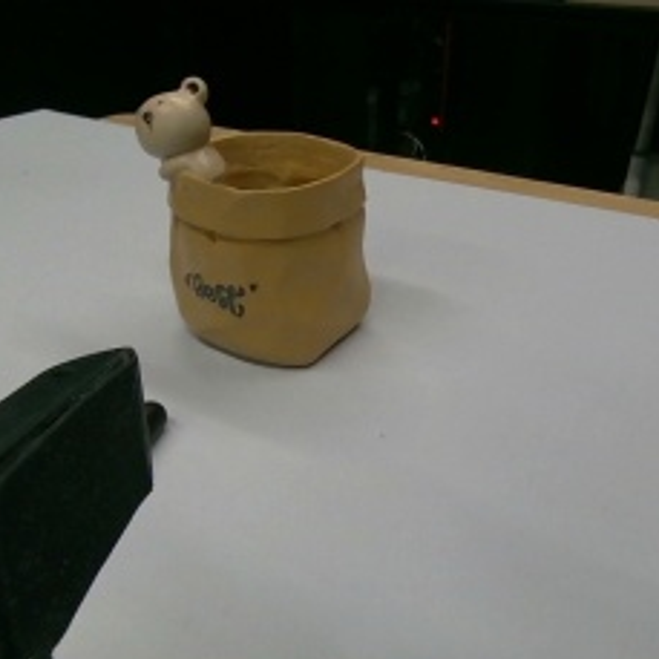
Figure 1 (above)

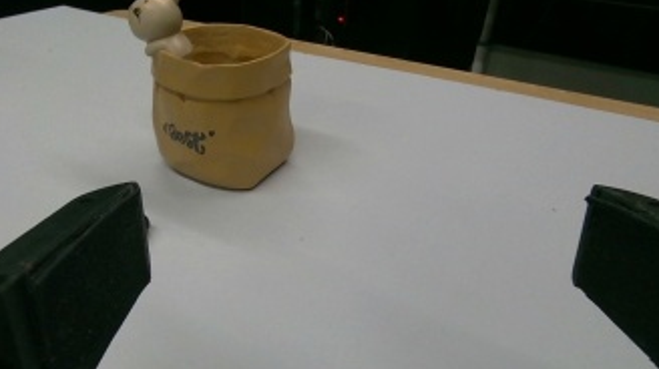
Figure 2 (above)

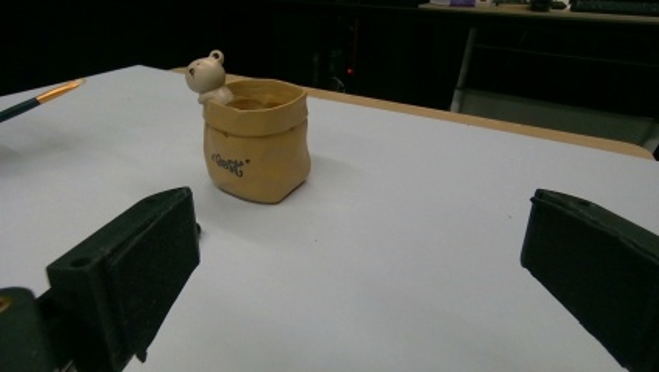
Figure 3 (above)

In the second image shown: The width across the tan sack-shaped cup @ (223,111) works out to 0.076 metres.
